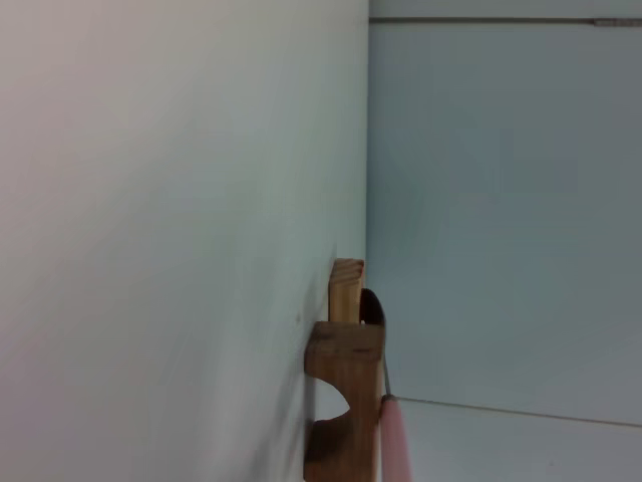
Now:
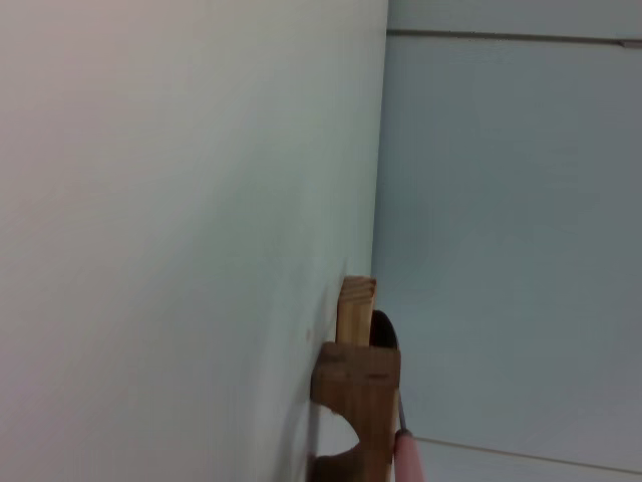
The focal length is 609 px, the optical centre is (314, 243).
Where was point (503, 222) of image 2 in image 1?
[488, 197]
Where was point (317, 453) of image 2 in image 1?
[315, 418]
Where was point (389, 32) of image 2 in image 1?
[372, 20]
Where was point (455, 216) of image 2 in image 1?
[443, 193]
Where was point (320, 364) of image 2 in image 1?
[312, 341]
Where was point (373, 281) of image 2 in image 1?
[361, 263]
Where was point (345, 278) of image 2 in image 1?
[335, 261]
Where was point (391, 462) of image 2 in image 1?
[378, 423]
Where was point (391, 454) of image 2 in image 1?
[377, 417]
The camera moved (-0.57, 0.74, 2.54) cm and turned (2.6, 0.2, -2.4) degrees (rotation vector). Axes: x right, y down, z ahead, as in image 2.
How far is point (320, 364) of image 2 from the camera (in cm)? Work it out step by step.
Match in image 1: (312, 341)
Lens distortion: small
With the camera's turn undone = (312, 341) rotated by (-2.6, -0.2, 2.4) degrees = (305, 369)
Parallax in x = 305 - 320 = -15 px
Pixels from centre = 305 - 314 = -9 px
Depth = (focal length * move right - pixels from centre * move ahead) / parallax = (609 * (-0.57) - (-9) * 2.54) / (-15) = (-347.13 - (-22.86)) / (-15) = -324.27 / (-15) = 21.6 cm
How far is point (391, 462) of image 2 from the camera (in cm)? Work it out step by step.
Match in image 1: (378, 423)
Lens distortion: small
With the camera's turn undone = (378, 423) rotated by (-2.6, -0.2, 2.4) degrees = (368, 456)
Parallax in x = 368 - 391 = -23 px
Pixels from centre = 368 - 314 = 54 px
Depth = (focal length * move right - pixels from centre * move ahead) / parallax = (609 * (-0.57) - 54 * 2.54) / (-23) = (-347.13 - 137.16) / (-23) = -484.29 / (-23) = 21.1 cm
